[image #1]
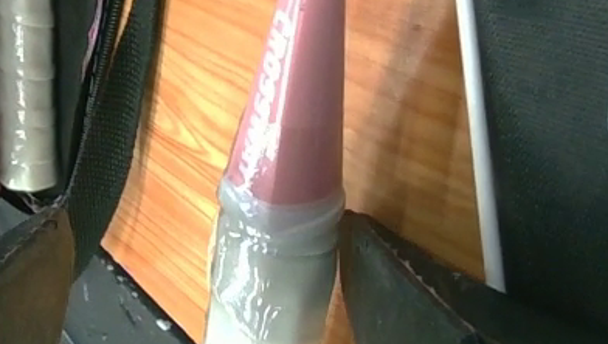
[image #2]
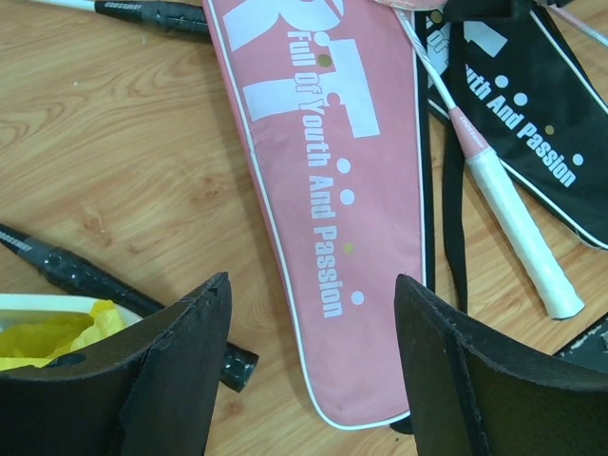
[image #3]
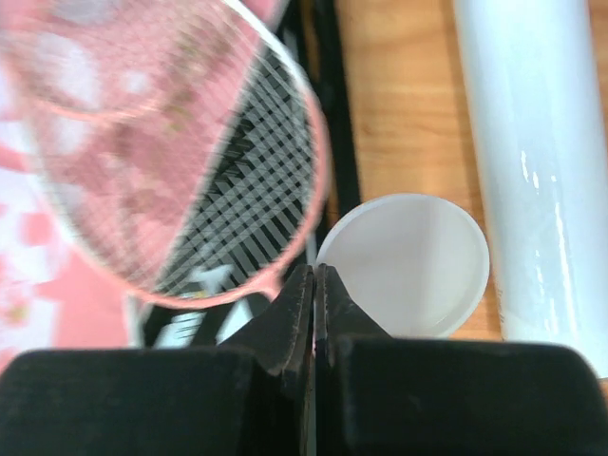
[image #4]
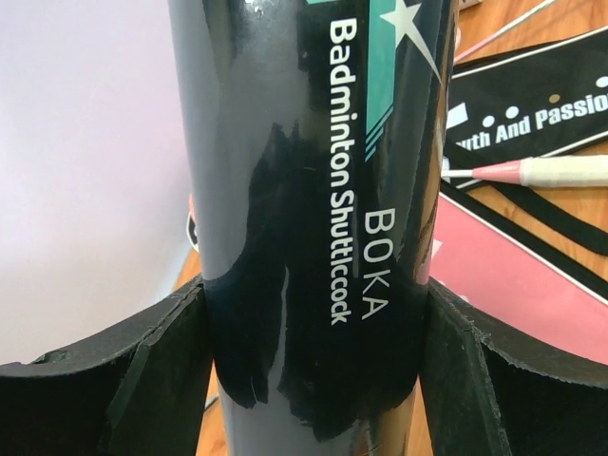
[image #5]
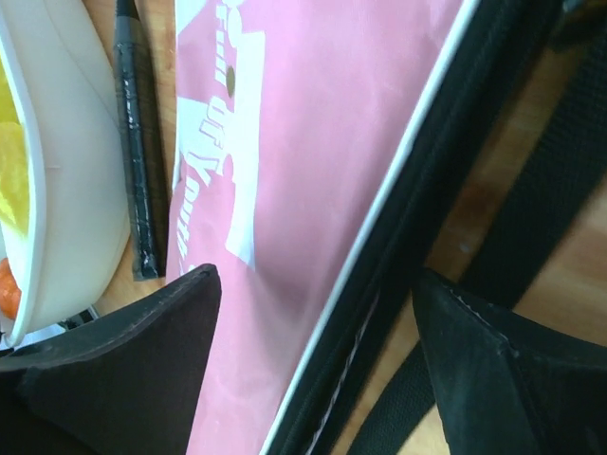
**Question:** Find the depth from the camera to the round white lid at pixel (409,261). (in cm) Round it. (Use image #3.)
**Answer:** 15

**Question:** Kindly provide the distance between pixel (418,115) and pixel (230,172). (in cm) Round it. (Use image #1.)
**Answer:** 4

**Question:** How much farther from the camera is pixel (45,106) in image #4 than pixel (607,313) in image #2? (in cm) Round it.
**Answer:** 20

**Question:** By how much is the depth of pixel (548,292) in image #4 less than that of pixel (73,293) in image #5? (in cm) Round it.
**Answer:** 5

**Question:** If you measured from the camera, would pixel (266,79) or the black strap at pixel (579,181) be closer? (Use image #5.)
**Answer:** black strap at pixel (579,181)

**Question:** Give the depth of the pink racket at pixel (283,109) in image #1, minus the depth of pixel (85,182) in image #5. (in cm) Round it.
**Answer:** -16

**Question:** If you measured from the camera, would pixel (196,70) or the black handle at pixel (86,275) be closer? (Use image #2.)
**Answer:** black handle at pixel (86,275)

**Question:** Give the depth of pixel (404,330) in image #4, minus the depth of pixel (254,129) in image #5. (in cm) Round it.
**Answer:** -3

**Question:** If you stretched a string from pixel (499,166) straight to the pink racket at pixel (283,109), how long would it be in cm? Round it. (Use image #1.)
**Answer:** 4

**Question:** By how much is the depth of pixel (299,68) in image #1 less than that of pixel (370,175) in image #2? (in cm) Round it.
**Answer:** 21

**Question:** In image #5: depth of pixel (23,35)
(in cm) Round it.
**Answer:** 28

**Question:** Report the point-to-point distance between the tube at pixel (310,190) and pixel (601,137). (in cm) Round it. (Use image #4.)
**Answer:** 35

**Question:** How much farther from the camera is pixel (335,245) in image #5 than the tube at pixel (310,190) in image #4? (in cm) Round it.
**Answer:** 3

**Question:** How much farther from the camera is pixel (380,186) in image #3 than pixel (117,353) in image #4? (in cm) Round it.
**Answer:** 21

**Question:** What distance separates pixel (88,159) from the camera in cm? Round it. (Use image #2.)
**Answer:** 32

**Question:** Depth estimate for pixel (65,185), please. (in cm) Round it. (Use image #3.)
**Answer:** 30

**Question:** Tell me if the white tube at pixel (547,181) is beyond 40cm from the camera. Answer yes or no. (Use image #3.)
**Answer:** No

